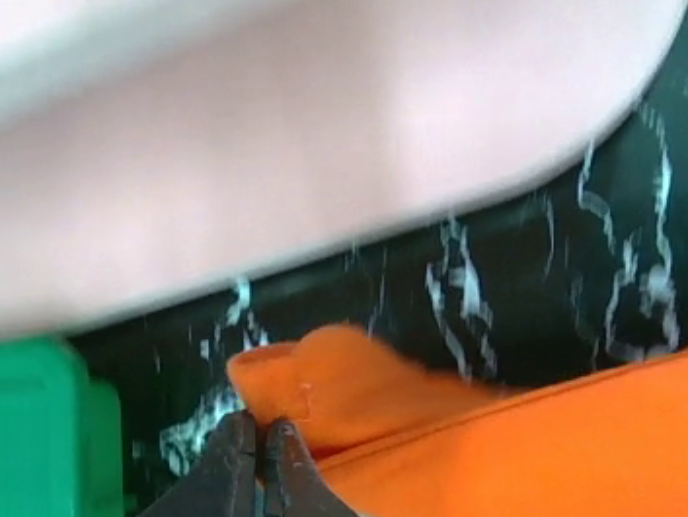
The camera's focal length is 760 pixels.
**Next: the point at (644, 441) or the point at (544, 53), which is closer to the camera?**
The point at (644, 441)

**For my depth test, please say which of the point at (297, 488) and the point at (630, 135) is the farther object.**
The point at (630, 135)

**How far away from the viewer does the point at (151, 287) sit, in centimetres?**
29.5 cm

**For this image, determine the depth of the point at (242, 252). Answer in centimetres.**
29.1 cm

